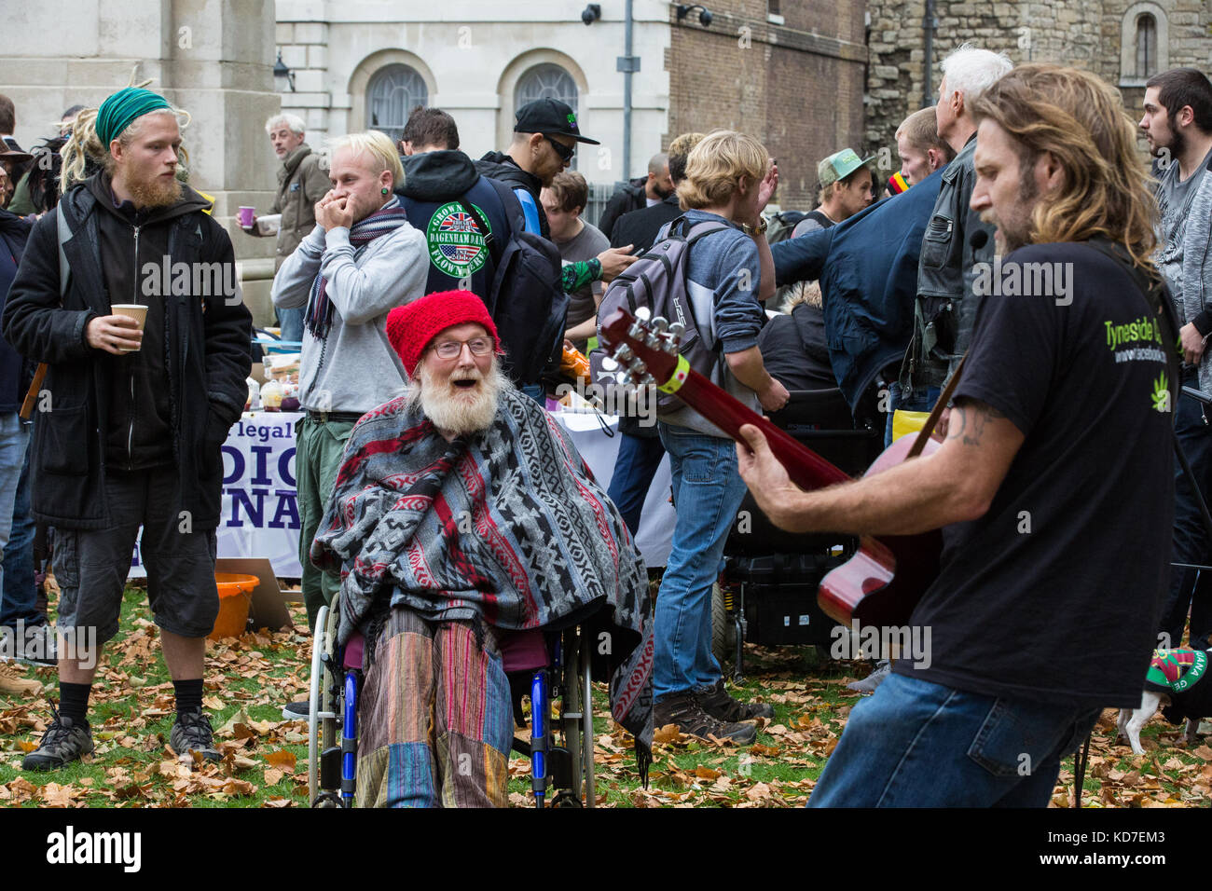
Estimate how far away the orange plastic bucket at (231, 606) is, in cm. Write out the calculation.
Edges: (236, 573), (230, 637)
Actual span: about 32.9 cm
Apparent span = sqrt((236 - 230)^2 + (637 - 573)^2) = 64 px
Focal length: about 1440 px
Distance = focal length * actual span / apparent span = 1440 * 32.9 / 64 = 740.2 cm
